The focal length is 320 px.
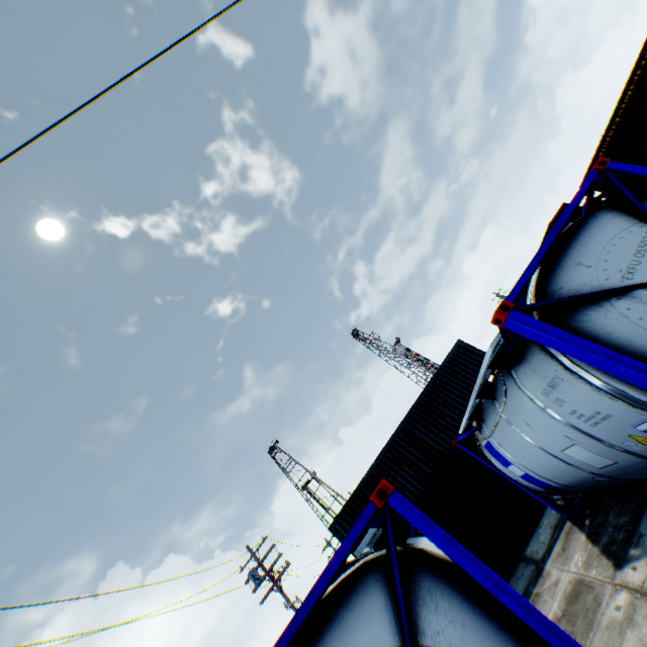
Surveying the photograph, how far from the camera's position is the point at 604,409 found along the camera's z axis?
3760mm

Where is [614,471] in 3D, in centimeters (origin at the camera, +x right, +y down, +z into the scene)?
(444, 226, 494)

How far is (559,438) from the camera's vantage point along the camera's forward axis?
196 inches

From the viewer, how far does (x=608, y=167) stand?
14.3 ft

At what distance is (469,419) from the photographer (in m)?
7.71

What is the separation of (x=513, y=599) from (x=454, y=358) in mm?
16922

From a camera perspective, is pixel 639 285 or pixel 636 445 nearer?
pixel 639 285

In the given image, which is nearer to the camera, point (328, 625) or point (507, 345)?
point (328, 625)

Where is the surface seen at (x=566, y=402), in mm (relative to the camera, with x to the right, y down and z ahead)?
(3147, 1027, 4188)

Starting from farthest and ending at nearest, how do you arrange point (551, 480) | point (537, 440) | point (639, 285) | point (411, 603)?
point (551, 480), point (537, 440), point (639, 285), point (411, 603)

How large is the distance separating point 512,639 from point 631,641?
324cm

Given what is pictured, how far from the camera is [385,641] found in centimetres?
260

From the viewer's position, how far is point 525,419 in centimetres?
541

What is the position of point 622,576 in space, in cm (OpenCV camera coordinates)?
(451, 382, 488)

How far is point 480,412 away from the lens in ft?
25.3

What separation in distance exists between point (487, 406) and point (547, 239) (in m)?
4.08

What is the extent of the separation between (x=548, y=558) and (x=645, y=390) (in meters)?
7.23

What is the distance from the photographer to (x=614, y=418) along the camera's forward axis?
3750 millimetres

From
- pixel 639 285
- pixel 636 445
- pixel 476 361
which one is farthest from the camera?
pixel 476 361

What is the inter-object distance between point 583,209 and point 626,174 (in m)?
0.66

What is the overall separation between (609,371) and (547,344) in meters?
0.57

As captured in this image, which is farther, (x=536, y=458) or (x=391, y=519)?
(x=536, y=458)

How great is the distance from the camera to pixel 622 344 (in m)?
3.33
